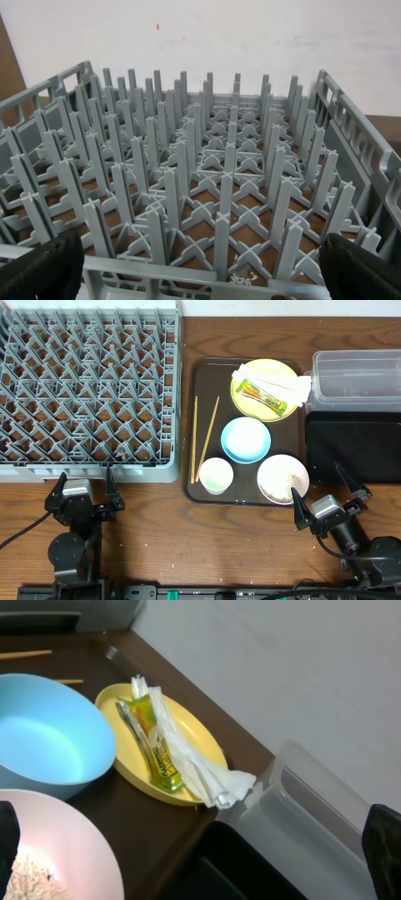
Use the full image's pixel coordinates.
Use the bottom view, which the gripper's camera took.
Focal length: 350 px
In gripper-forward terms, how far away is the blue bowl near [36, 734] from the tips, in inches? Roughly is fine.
8 inches.
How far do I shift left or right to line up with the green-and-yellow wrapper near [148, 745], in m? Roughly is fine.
0.05 metres left.
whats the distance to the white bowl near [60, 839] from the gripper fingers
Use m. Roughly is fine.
0.18 metres.
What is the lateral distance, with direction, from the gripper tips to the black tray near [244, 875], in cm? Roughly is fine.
5 centimetres right.
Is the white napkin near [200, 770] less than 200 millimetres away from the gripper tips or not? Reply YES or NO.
NO.
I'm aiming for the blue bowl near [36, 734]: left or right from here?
Left.
